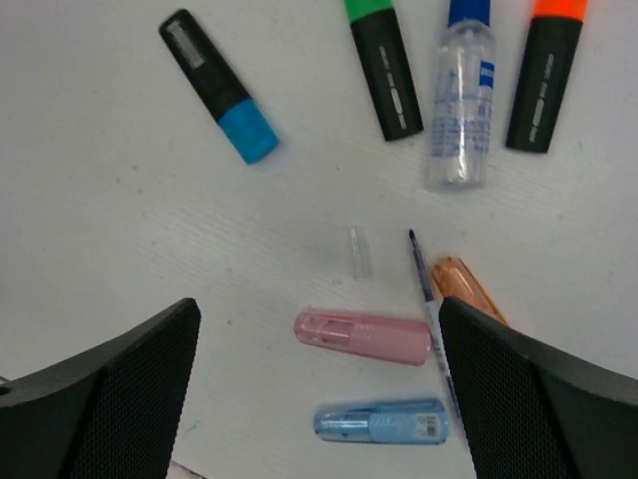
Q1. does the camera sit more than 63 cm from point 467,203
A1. no

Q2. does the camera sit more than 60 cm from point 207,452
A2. no

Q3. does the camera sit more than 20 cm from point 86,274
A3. yes

